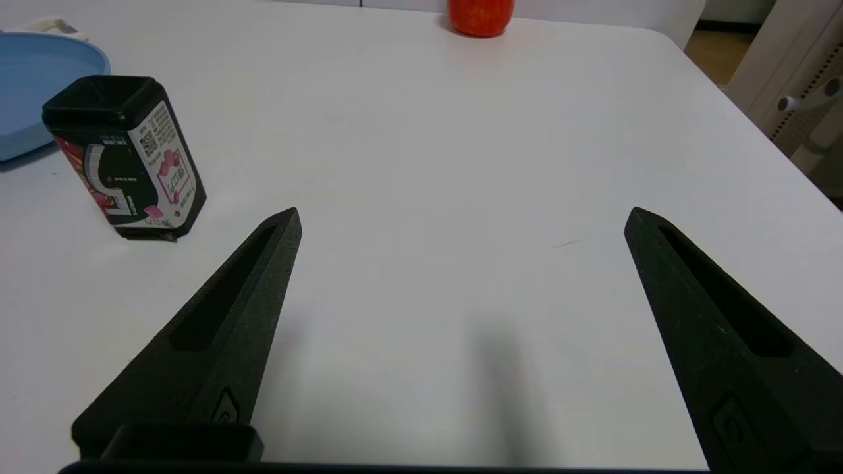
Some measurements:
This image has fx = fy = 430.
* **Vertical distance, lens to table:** 18 cm
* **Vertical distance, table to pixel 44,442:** 0 cm
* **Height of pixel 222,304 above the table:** 11 cm
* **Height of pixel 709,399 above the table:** 11 cm
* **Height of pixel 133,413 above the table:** 12 cm
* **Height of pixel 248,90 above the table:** 0 cm
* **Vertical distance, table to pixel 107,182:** 4 cm
